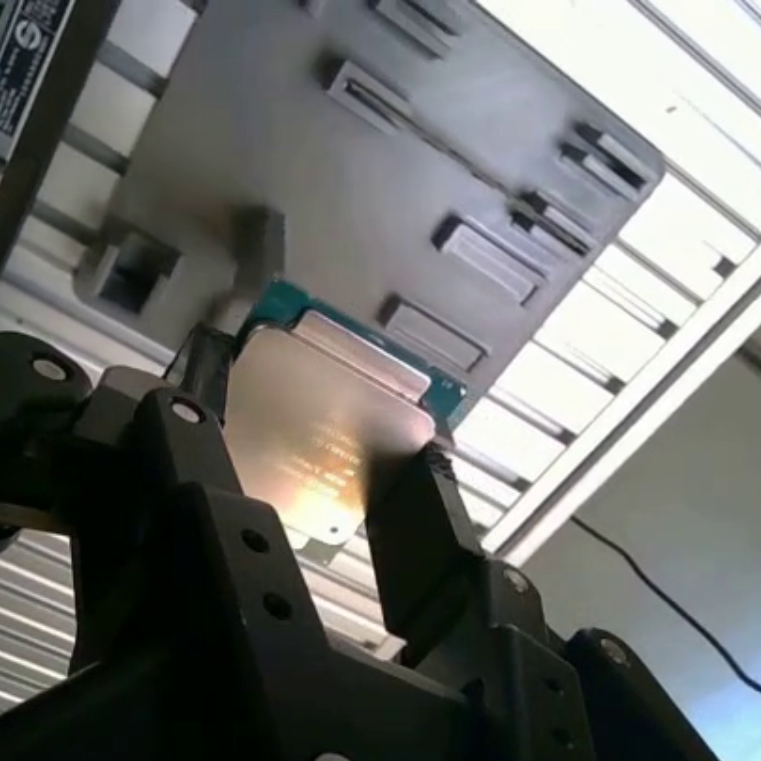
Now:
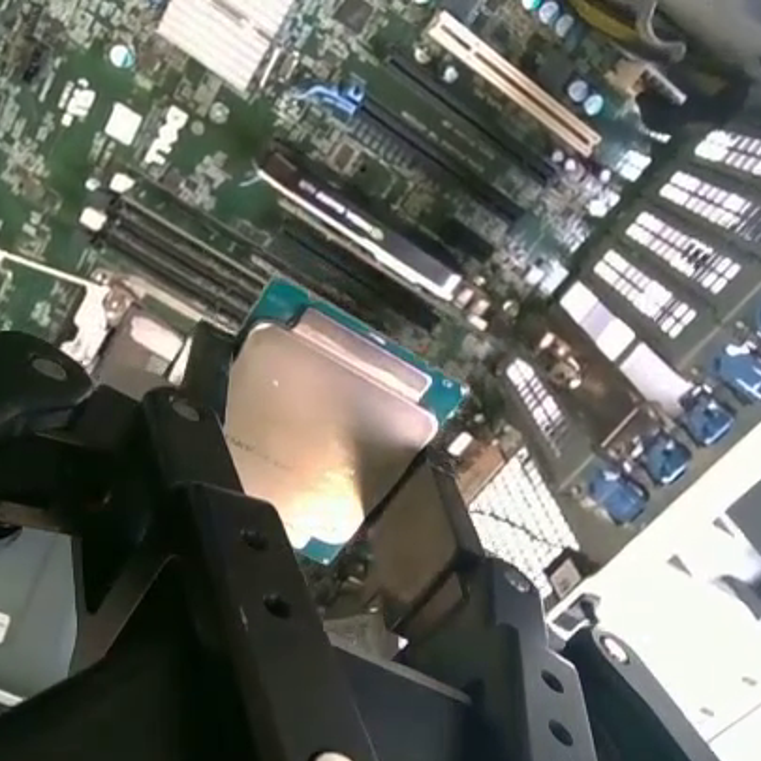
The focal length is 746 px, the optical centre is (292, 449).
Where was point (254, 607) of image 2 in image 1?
on the gripper
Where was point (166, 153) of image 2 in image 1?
out of view
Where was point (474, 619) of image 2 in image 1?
on the gripper
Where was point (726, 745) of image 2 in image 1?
hidden
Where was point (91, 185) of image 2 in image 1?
out of view
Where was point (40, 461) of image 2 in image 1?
on the gripper
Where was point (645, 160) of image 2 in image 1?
out of view
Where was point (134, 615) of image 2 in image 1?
on the gripper
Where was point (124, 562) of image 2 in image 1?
on the gripper
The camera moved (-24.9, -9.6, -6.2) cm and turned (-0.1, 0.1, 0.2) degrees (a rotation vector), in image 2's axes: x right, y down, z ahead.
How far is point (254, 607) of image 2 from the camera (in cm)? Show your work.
In image 1: it moves with the camera, so can't triangulate
Estimated depth: about 7.6 cm
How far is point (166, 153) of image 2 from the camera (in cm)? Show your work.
In image 1: out of view, so can't triangulate
Estimated depth: about 32.5 cm
